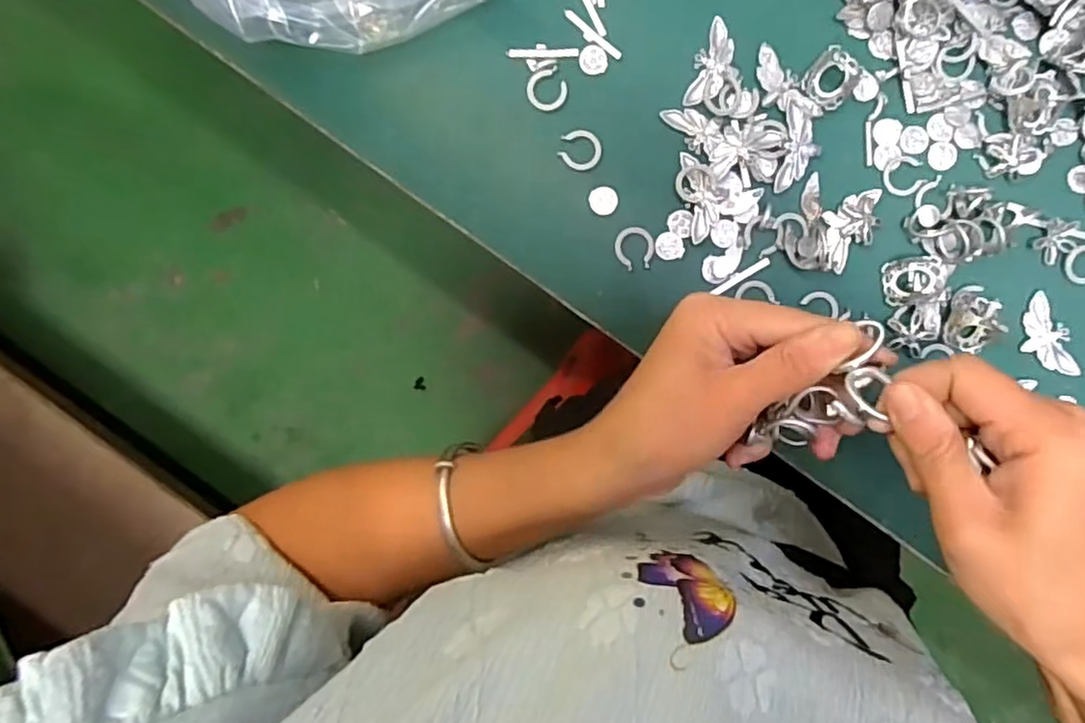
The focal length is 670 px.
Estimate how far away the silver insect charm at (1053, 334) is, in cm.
36.6
